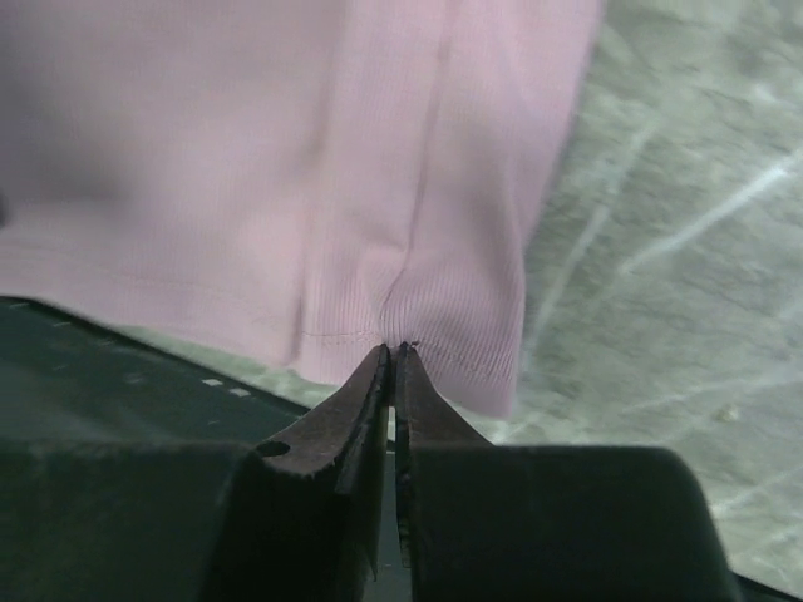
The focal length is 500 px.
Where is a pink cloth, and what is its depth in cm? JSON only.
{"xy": [296, 184], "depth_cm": 15.4}
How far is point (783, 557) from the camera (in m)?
0.232
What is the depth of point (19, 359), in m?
0.186
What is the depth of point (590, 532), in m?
0.030
